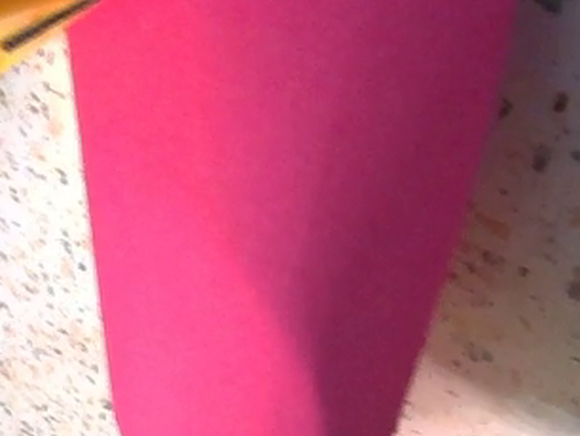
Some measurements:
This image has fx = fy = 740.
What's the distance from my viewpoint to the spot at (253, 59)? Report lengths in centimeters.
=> 10.7
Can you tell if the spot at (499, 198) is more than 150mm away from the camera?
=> no
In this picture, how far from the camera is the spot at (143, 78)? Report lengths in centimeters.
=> 12.5
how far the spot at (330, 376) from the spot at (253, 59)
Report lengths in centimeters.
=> 4.9
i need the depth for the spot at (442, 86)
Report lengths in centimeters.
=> 8.9
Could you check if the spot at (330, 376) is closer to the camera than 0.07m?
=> no
